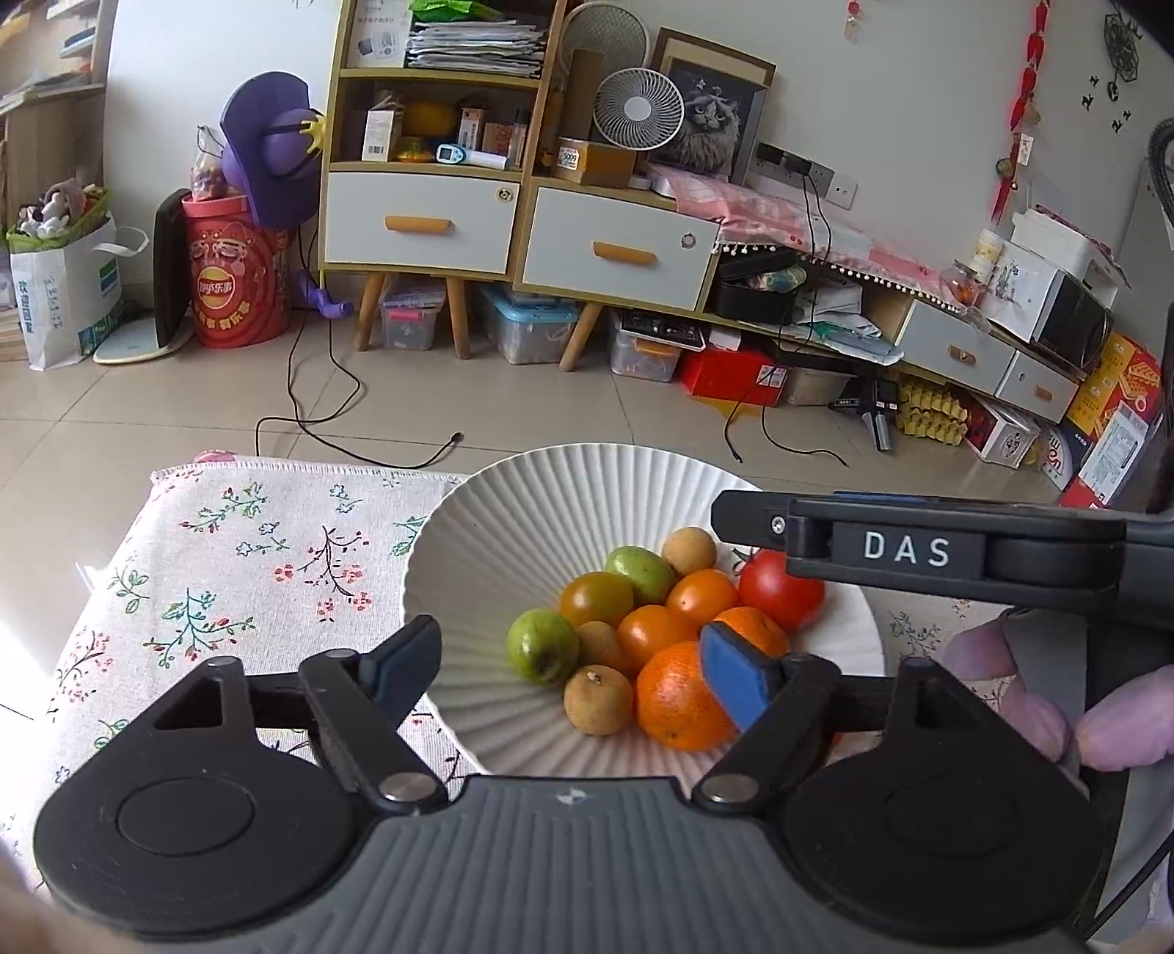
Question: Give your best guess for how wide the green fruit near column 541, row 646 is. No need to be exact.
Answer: 26mm.

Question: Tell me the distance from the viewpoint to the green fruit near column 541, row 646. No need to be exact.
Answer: 182mm.

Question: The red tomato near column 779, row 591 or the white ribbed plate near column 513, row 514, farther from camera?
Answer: The white ribbed plate.

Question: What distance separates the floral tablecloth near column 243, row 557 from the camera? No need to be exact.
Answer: 233mm.

